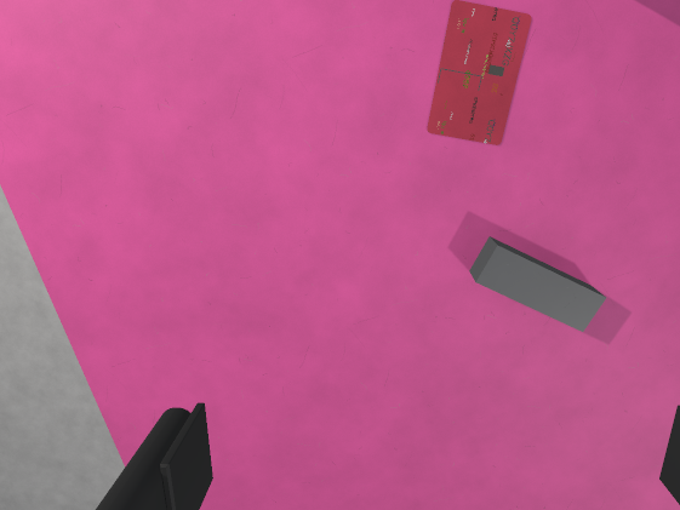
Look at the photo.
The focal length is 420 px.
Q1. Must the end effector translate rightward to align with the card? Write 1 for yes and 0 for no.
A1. 1

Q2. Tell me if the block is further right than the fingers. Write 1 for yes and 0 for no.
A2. 1

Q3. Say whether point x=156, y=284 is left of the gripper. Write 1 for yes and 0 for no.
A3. 1

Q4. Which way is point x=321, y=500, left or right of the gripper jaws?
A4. left

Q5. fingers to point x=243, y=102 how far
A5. 26.4 cm

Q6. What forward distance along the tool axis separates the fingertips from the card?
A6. 22.8 cm

